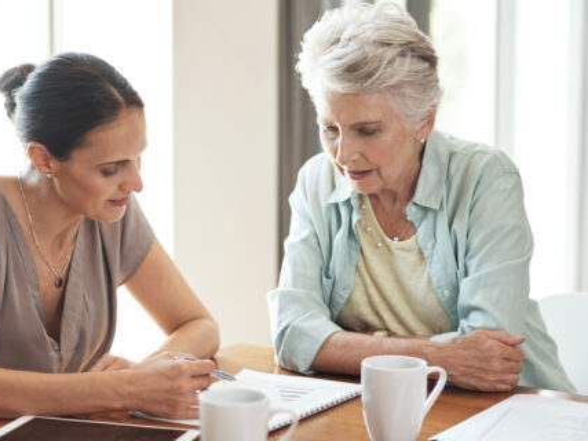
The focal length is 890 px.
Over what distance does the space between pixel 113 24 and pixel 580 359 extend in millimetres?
1713

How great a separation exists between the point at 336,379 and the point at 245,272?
1.25m

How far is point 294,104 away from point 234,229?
409 mm

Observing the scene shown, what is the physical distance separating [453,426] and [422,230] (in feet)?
1.70

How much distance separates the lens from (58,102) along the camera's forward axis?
4.53 ft

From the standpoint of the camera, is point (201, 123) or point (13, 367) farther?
point (201, 123)

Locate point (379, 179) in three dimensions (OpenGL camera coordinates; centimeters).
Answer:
(15, 7, -161)

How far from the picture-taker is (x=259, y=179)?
8.51 feet

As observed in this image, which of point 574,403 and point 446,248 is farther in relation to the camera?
point 446,248

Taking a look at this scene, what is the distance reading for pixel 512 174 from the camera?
1.60m

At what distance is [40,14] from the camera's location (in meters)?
2.82

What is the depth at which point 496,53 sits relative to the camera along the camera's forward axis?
165 inches

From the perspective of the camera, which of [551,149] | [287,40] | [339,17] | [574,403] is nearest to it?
[574,403]

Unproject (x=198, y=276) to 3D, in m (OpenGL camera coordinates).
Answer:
(-0.28, -0.17, -2.67)

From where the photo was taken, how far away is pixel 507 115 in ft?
13.7

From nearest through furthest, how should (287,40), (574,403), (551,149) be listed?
(574,403)
(287,40)
(551,149)

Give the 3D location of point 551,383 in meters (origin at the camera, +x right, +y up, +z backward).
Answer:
(0.45, -0.28, -1.55)

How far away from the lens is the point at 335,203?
1.67 metres

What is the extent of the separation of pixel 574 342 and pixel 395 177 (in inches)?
21.4

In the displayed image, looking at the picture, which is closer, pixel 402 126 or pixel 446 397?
pixel 446 397

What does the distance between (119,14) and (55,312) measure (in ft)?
4.65

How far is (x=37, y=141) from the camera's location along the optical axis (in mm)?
1416

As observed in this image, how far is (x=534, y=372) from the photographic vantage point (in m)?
1.55
